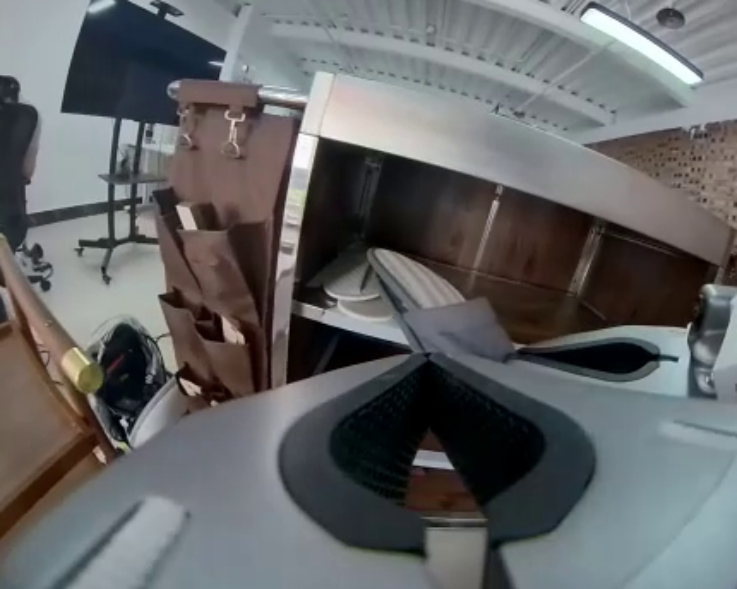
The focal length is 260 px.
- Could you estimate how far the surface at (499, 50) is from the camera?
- around 6.4 ft
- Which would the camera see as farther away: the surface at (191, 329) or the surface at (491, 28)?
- the surface at (491, 28)
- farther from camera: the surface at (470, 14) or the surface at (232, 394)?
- the surface at (470, 14)
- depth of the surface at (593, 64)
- around 4.4 ft
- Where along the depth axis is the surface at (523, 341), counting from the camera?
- around 1.3 ft
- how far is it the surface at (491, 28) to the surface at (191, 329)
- around 11.2 ft
